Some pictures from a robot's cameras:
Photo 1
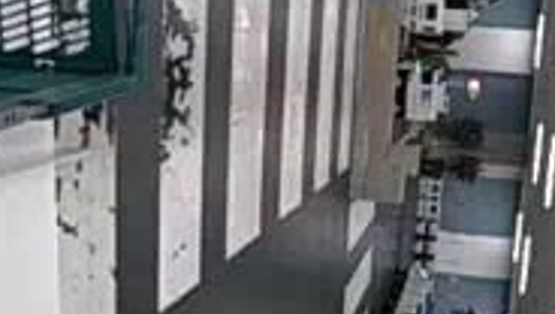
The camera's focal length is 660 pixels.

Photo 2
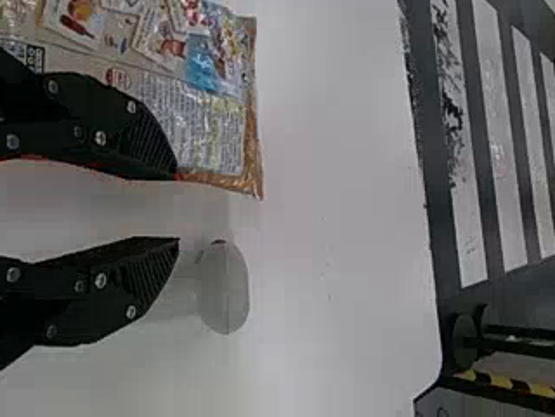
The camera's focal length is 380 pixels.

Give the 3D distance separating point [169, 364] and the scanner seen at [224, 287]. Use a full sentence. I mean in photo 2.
The distance from point [169, 364] to the scanner seen at [224, 287] is 0.09 meters.
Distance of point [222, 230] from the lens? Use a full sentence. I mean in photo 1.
The estimated depth of point [222, 230] from the camera is 3.36 meters.
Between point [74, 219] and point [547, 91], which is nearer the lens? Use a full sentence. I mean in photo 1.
Looking at point [547, 91] and point [74, 219], what sits nearer the lens is point [74, 219].
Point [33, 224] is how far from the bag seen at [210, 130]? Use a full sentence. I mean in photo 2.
Measured in 3D, the distance from the bag seen at [210, 130] to point [33, 224] is 0.13 meters.
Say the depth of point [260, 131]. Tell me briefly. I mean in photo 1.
In camera coordinates, point [260, 131] has a depth of 3.82 meters.
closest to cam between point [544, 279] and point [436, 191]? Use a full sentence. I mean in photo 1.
Looking at point [544, 279] and point [436, 191], what sits nearer the lens is point [544, 279].
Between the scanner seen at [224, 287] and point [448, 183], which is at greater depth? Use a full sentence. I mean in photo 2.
Given the scanner seen at [224, 287] and point [448, 183], the farther one from the lens is point [448, 183].
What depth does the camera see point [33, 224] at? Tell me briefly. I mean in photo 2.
The range from the camera to point [33, 224] is 0.25 meters.
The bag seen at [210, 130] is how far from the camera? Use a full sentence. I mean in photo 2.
From the lens, the bag seen at [210, 130] is about 0.29 meters away.
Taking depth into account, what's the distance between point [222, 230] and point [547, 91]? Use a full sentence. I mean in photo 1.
Measured point to point, point [222, 230] and point [547, 91] are 10.27 meters apart.
